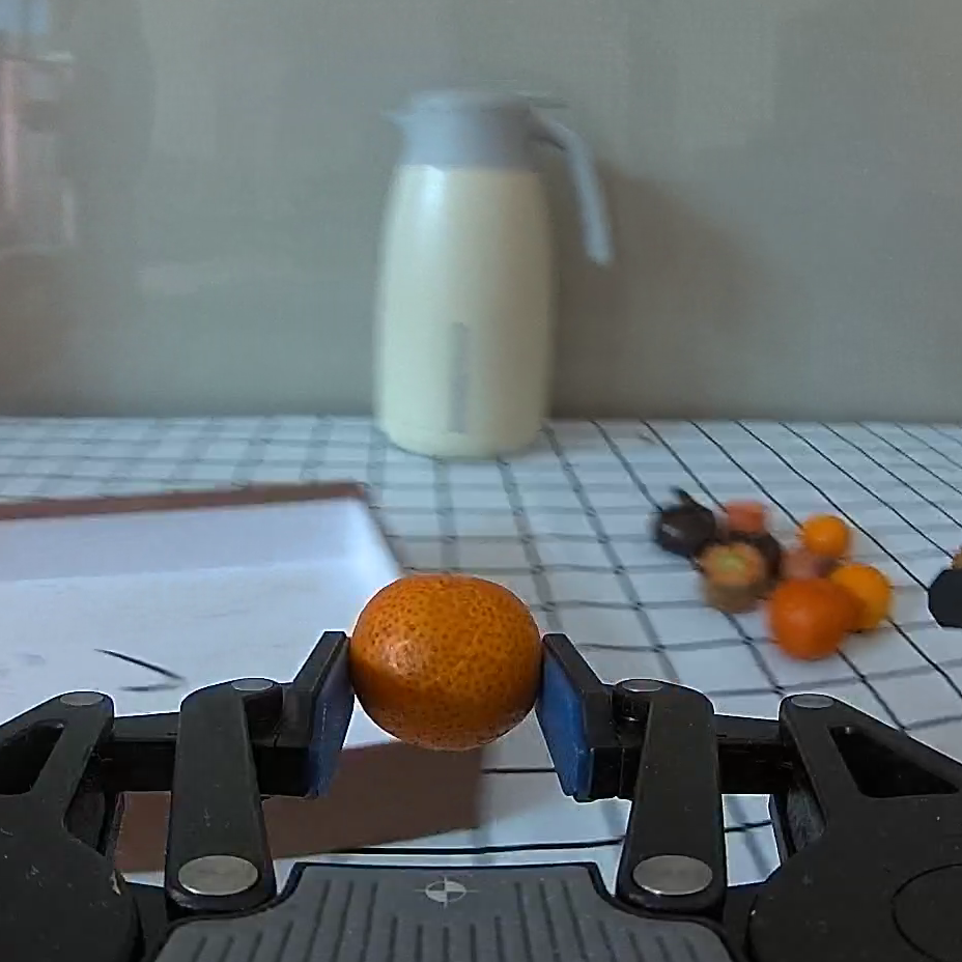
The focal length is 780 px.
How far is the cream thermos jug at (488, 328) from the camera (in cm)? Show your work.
Physical size ≈ 27.3 cm
Edge pixels: (478, 456), (509, 95)
Apparent size = √((509 − 478)² + (456 − 95)²) = 362 px
Depth = focal length × physical size / apparent size = 780 × 27.3 / 362 = 58.8 cm
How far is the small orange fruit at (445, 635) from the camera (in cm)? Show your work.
Physical size ≈ 3.3 cm
Edge pixels: (445, 573), (445, 750)
Apparent size = 750 − 573 = 177 px
Depth = focal length × physical size / apparent size = 780 × 3.3 / 177 = 14.5 cm
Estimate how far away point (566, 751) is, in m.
0.110
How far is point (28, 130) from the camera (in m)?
0.611
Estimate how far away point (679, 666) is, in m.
0.349
